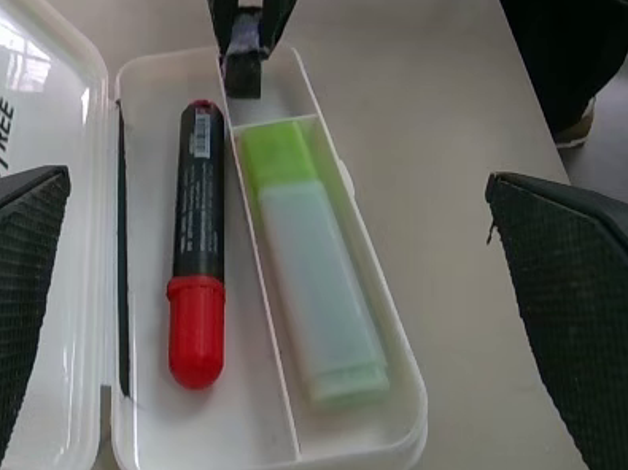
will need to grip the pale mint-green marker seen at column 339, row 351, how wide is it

2.5 cm

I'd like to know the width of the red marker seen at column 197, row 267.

1.6 cm

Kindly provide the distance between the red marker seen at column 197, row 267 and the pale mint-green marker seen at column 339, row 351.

5.1 cm

